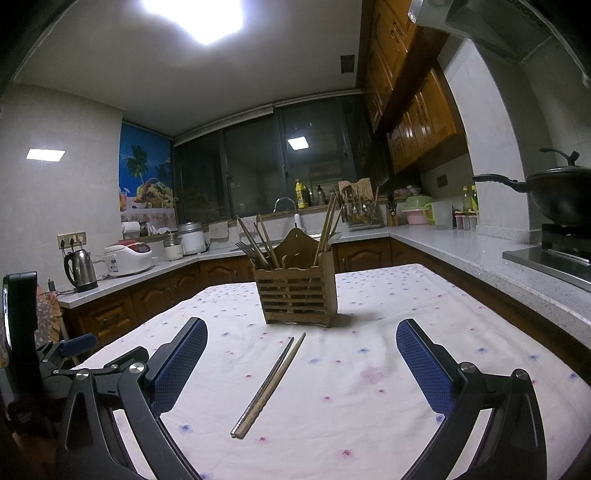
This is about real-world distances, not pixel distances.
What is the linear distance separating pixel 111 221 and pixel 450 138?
2255mm

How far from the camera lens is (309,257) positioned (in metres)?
0.454

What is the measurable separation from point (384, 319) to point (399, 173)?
71.25 inches

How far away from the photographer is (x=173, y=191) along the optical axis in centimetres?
228.6

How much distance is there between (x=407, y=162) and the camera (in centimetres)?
144.1

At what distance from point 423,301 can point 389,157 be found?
6.373 ft

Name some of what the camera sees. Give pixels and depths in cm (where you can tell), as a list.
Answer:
- black wok [562, 199]
- slatted wooden utensil holder [297, 297]: 41.4 cm

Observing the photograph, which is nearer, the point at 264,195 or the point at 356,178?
the point at 356,178

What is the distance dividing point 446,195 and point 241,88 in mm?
2000

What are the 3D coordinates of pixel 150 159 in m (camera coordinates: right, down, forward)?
(-1.597, -1.002, 1.893)

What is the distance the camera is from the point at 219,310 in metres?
0.553

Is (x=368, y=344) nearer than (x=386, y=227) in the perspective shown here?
Yes

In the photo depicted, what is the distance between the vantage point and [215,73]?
1.346 metres

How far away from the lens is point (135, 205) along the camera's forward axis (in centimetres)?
169.1

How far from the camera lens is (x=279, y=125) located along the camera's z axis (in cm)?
207.9

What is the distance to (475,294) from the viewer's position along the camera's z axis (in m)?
0.406

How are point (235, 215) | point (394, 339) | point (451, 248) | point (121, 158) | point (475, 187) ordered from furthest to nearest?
point (235, 215), point (121, 158), point (475, 187), point (451, 248), point (394, 339)

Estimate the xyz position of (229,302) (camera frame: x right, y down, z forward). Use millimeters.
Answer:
(-205, 140, 622)
